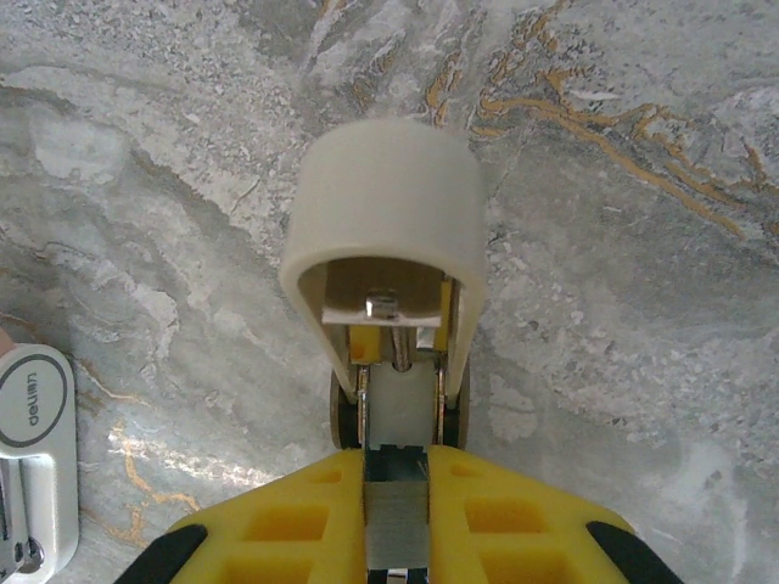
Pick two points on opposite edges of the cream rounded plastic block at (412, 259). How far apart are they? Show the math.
Physical size ≈ 2.0 cm
Endpoints: (286, 249), (483, 266)
Size in pixels = √((483 - 286)² + (266 - 249)²) = 198 px
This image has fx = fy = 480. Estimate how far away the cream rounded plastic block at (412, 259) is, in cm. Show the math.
Depth = focal length · physical size / size in pixels = 480 · 2.0 / 198 = 4.8 cm
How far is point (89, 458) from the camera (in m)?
0.125
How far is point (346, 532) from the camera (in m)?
0.063
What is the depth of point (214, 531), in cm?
6.3
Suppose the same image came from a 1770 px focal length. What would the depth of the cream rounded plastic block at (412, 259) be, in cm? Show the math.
Depth = focal length · physical size / size in pixels = 1770 · 2.0 / 198 = 17.9 cm
